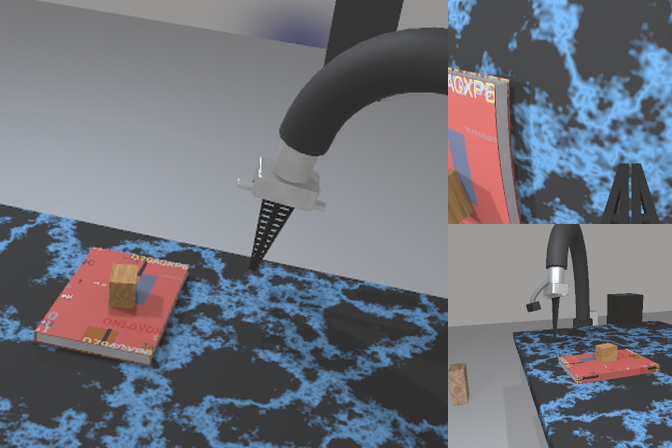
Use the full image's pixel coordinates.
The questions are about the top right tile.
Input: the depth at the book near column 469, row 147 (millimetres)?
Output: About 171 millimetres from the camera.
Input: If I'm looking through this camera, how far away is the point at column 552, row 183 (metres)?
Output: 0.166 metres, roughly.
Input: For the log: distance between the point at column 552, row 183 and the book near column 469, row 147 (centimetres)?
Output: About 6.6 centimetres apart.
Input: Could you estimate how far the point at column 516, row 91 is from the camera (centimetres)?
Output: 15.5 centimetres.
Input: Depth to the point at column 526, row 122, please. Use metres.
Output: 0.159 metres from the camera.
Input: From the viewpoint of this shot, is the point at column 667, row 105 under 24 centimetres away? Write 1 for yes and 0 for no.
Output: 1
